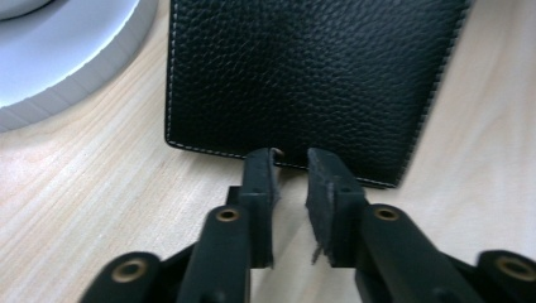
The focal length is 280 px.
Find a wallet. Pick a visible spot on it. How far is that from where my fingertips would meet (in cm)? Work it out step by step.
Where the fingertips would meet: pixel (291, 169), depth ≈ 11.4 cm
Wallet: pixel (300, 75), depth ≈ 8.9 cm
Forward = object depth - fingertip depth = 8.9 - 11.4 = -2.5 cm
Right of the fingertips ≈ 0.1 cm
Down from the fingertips ≈ -3.2 cm
Total distance = sqrt(forward^2 + right^2 + down^2) = sqrt((-2.5)^2 + 0.1^2 + (-3.2)^2) = 4.1 cm
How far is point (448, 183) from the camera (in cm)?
11.9
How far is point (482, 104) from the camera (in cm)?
13.3
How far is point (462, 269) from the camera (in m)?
0.060
